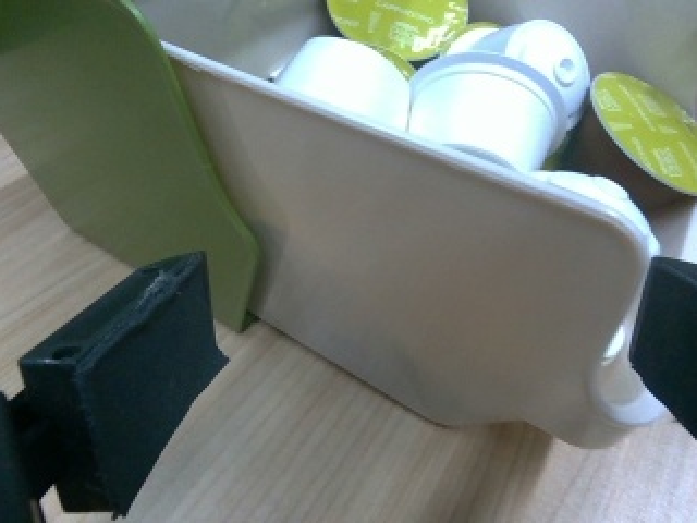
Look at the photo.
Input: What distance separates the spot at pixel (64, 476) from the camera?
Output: 68 millimeters
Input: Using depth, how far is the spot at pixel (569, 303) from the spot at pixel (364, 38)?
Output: 136 millimeters
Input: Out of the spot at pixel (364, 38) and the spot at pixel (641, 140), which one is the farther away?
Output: The spot at pixel (364, 38)
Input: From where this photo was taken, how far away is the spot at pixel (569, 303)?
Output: 75 millimeters
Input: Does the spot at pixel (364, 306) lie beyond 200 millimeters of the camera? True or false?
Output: False
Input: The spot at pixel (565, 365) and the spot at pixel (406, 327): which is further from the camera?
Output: The spot at pixel (406, 327)
